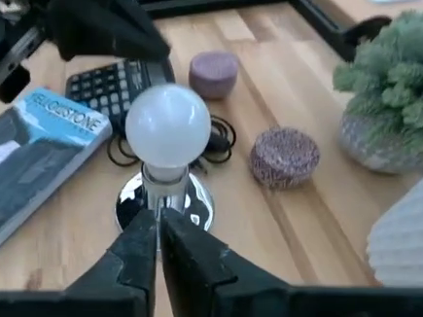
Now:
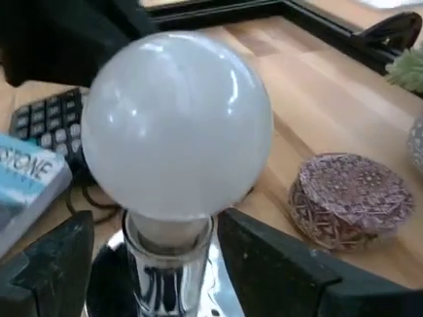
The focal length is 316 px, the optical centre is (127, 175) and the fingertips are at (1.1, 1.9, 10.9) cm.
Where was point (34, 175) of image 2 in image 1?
[88, 128]
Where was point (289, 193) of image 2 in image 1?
[251, 149]
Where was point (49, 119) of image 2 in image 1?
[95, 87]
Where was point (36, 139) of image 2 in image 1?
[86, 102]
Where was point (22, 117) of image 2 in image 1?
[75, 84]
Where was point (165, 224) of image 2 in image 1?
[162, 170]
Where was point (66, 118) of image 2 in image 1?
[107, 87]
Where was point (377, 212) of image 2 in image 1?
[294, 164]
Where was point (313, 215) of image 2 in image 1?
[259, 164]
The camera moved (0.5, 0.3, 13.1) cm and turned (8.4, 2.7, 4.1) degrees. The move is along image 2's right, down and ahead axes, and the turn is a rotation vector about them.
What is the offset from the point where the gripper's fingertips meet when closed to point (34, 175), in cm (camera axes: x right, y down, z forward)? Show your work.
Match in image 1: (88, 128)
Lens distortion: small
With the camera's turn undone = (88, 128) rotated by (-8.4, -2.7, -4.1) degrees = (72, 178)
Shift in x = 72 - 34 = 38 px
Pixels from centre = 72 - 127 = -55 px
Depth = (focal length · move right - pixels from centre · move ahead) / shift = (316 · 0.5 - (-55) · 13.1) / 38 = (158 - (-720.5)) / 38 = 878.5 / 38 = 23.1 cm
Right of the camera = (x - centre x) · depth / focal length = (34 - 127) · 23.1 / 316 = -6.8 cm
Down from the camera = (y - centre y) · depth / focal length = (175 - 175) · 23.1 / 316 = 0.0 cm
Offset = (right, down, depth) - fingertips = (-6.8, 0.0, 23.1) - (1.1, 1.9, 10.9) = (-7.9, -1.9, 12.2) cm
Between the fingers? no
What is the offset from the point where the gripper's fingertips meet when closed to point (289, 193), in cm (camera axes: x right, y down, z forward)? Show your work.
Match in image 1: (251, 149)
Lens distortion: small
With the camera's turn undone = (251, 149) rotated by (-8.4, -2.7, -4.1) degrees = (233, 187)
Shift in x = 233 - 289 = -56 px
Pixels from centre = 233 - 127 = 106 px
Depth = (focal length · move right - pixels from centre · move ahead) / shift = (316 · 0.5 - 106 · 13.1) / (-56) = (158 - 1388.6) / (-56) = -1230.6 / (-56) = 22.0 cm
Right of the camera = (x - centre x) · depth / focal length = (289 - 127) · 22.0 / 316 = 11.3 cm
Down from the camera = (y - centre y) · depth / focal length = (193 - 175) · 22.0 / 316 = 1.3 cm
Offset = (right, down, depth) - fingertips = (11.3, 1.3, 22.0) - (1.1, 1.9, 10.9) = (10.2, -0.6, 11.1) cm
Between the fingers? no
